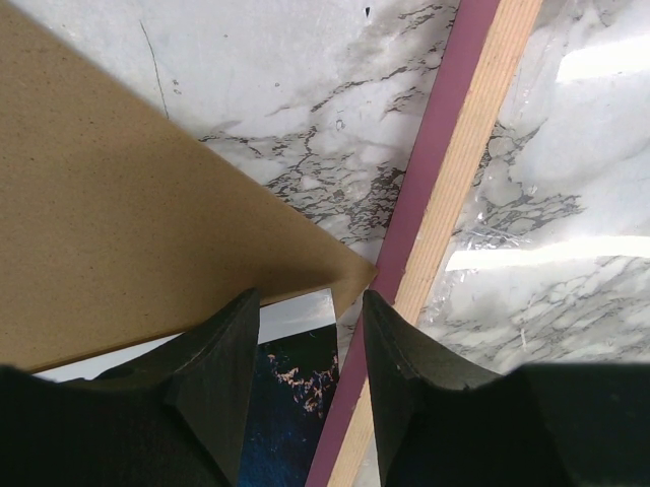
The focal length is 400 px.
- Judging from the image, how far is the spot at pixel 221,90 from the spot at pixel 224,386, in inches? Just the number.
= 3.4
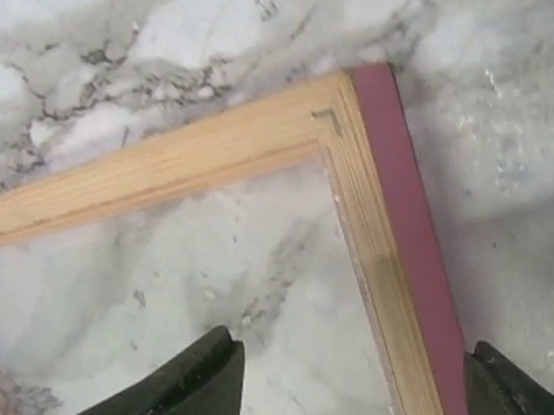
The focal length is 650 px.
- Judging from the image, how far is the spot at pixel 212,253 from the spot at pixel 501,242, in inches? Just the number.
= 4.3
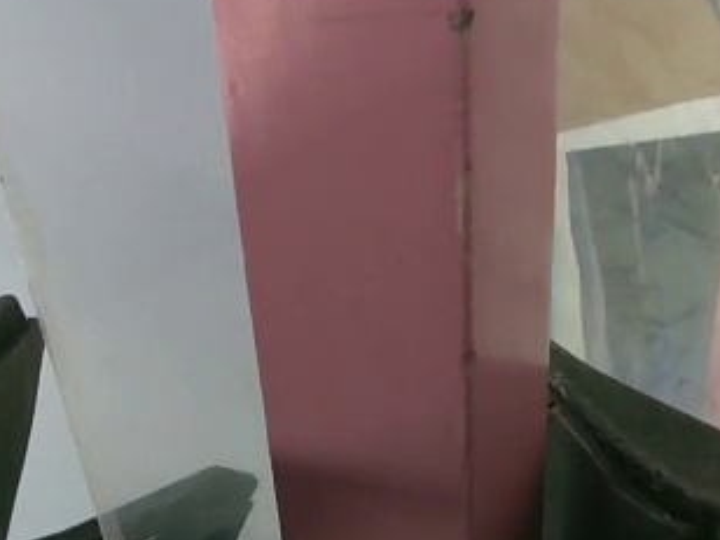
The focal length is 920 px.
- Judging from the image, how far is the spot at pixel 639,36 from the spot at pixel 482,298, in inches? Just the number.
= 20.0
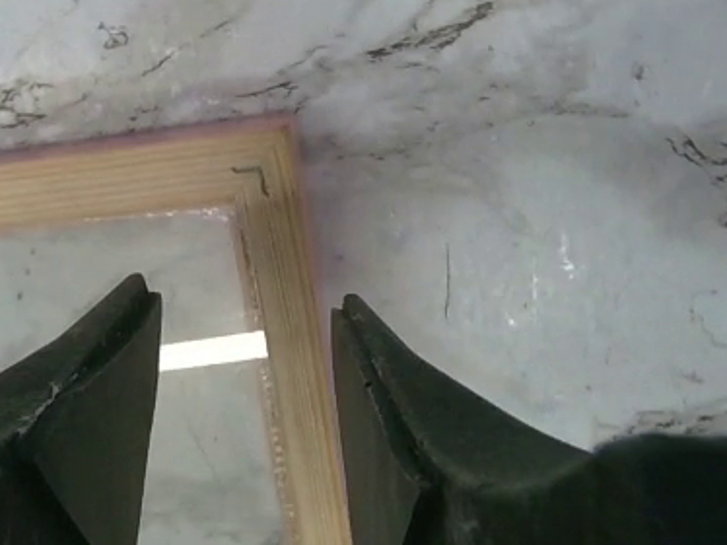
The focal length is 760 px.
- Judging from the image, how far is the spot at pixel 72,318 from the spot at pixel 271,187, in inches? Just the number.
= 2.6
